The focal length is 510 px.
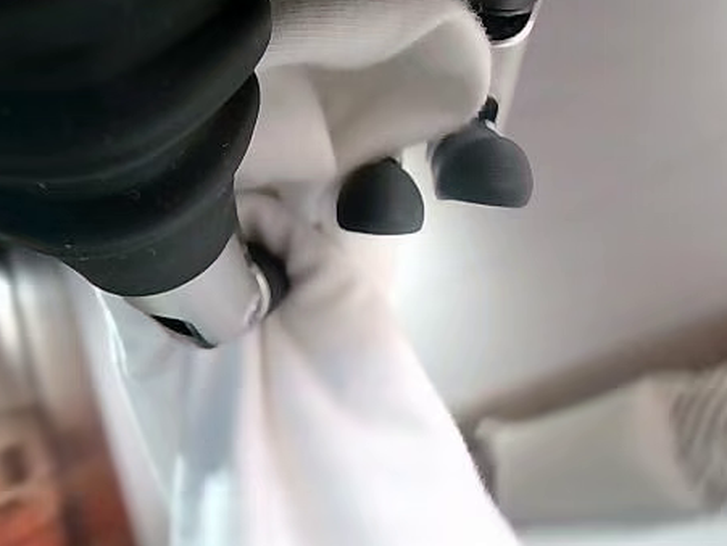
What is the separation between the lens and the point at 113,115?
5.3 centimetres

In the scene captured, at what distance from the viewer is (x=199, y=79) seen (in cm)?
6.0

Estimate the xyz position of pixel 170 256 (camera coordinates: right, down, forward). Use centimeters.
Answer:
(-3.1, -0.3, 7.8)

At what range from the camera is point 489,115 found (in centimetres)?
12.4

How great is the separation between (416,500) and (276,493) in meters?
0.030

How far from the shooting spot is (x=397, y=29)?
0.089 m

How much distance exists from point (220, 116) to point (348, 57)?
29mm

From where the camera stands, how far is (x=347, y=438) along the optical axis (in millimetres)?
115

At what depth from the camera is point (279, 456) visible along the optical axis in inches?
4.38

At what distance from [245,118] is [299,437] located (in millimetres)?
71

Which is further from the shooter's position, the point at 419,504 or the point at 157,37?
the point at 419,504

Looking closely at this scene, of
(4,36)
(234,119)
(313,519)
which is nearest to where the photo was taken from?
(4,36)

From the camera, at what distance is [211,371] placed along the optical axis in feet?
0.362

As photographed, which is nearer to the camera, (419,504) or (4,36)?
(4,36)

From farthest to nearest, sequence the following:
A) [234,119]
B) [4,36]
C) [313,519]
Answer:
[313,519] > [234,119] > [4,36]

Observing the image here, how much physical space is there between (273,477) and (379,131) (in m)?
0.080

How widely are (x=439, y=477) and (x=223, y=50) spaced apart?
0.094m

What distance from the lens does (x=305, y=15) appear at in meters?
0.081

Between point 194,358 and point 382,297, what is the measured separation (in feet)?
0.146

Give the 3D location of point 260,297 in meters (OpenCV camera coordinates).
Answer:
(-0.023, 0.006, 0.113)

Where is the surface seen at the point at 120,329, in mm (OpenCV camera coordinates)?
(-55, 13, 108)

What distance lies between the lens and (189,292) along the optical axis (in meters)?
0.094

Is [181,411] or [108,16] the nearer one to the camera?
[108,16]
